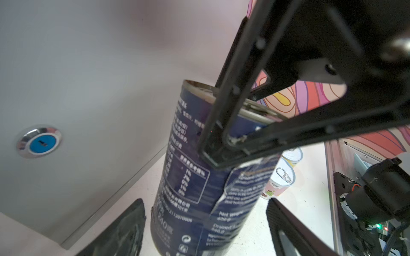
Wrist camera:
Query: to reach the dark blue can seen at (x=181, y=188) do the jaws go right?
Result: no
